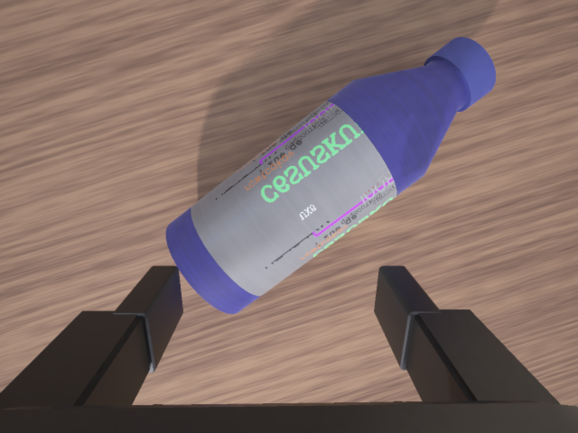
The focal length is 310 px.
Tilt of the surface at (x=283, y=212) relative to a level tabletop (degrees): 11
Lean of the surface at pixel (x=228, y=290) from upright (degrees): 74
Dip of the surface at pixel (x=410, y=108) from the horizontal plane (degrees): 30
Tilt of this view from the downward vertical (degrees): 16
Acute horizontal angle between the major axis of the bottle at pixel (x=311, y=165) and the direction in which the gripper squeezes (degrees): 38
